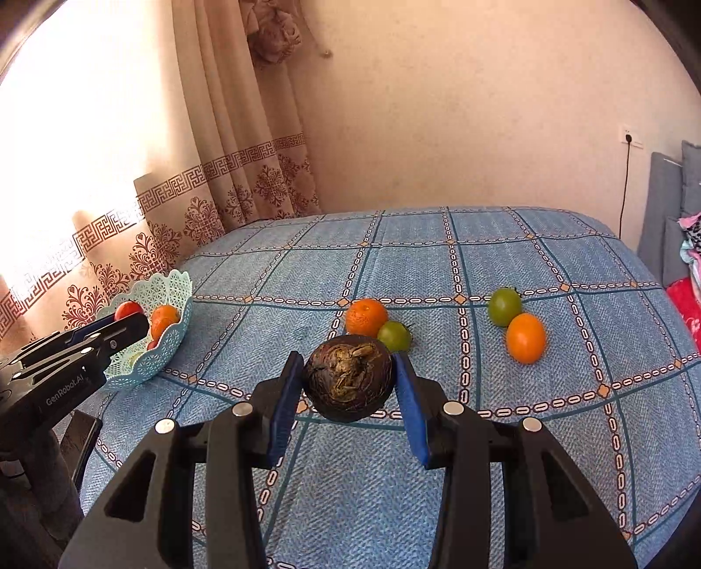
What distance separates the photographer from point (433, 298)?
27.4cm

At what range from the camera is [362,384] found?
0.10 m

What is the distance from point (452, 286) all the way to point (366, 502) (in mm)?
227

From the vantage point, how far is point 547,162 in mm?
784

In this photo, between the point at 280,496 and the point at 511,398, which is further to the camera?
the point at 511,398

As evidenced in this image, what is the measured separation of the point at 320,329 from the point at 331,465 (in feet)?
0.46

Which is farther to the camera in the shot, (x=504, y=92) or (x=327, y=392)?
(x=504, y=92)

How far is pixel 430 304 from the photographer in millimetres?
267

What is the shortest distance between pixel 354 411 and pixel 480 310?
196mm

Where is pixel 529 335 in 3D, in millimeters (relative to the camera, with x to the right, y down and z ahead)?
(141, 36, 174)

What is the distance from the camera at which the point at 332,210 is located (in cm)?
118.5

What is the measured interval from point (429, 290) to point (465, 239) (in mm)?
135

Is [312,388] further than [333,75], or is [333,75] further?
[333,75]

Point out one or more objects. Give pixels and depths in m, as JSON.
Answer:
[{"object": "green fruit", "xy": [394, 336], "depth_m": 0.216}, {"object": "orange", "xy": [365, 315], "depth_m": 0.234}]

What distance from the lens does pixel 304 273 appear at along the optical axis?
35.6 cm

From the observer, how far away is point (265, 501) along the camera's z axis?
5.37 inches

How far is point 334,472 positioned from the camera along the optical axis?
152 millimetres

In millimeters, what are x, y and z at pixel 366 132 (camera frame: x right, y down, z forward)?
(75, -622, 948)
